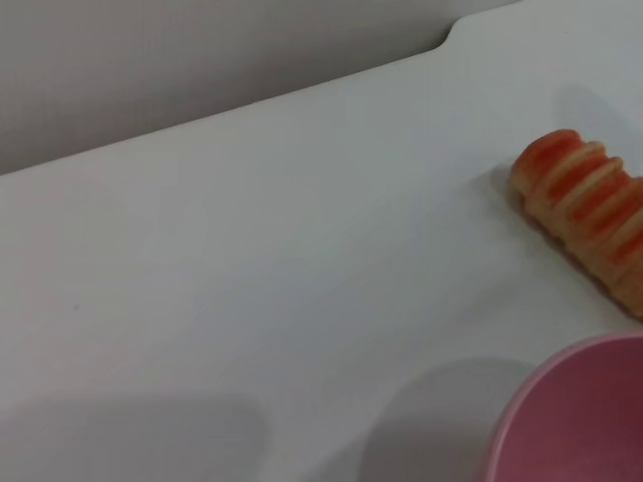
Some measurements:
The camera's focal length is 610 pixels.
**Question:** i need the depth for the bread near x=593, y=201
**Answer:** ~32.1 centimetres

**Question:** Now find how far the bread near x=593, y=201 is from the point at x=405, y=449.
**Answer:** ~16.5 centimetres

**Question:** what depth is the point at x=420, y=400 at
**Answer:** ~27.3 centimetres

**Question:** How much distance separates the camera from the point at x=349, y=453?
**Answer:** ~25.2 centimetres

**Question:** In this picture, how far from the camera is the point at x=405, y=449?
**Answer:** ~25.7 centimetres

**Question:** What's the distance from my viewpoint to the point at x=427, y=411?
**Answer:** ~27.0 centimetres

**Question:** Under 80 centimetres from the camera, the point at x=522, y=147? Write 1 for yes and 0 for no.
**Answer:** 1

